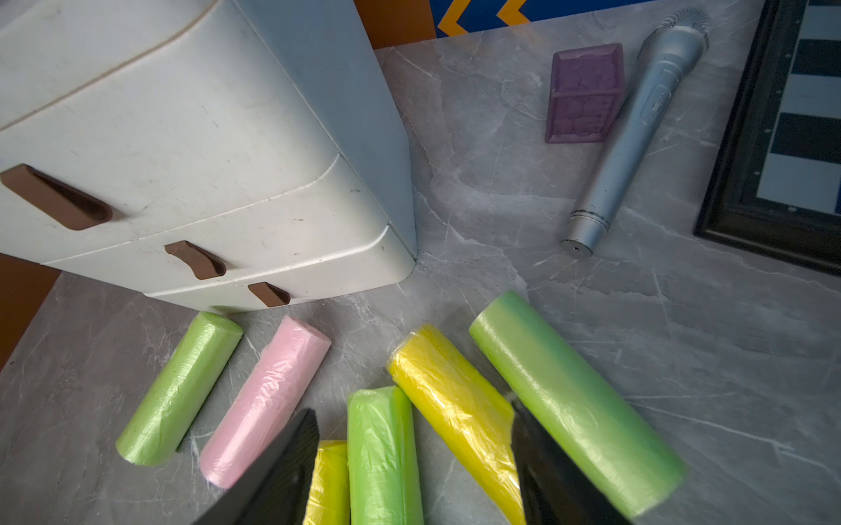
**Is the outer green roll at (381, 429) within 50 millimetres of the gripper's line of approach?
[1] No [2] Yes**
1

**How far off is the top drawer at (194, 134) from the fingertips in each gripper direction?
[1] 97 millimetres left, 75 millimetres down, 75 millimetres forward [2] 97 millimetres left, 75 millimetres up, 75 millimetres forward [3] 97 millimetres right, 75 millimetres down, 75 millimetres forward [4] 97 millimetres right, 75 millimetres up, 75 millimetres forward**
2

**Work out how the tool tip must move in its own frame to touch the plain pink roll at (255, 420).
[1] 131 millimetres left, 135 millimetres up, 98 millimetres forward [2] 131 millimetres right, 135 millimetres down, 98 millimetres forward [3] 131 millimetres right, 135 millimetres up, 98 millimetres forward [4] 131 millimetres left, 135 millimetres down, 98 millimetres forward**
4

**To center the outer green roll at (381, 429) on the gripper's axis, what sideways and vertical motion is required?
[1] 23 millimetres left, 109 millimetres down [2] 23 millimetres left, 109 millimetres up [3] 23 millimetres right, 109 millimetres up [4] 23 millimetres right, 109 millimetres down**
1

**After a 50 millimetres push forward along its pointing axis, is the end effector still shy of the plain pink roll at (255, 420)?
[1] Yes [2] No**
1

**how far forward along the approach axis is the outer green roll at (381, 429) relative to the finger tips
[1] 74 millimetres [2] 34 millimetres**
1

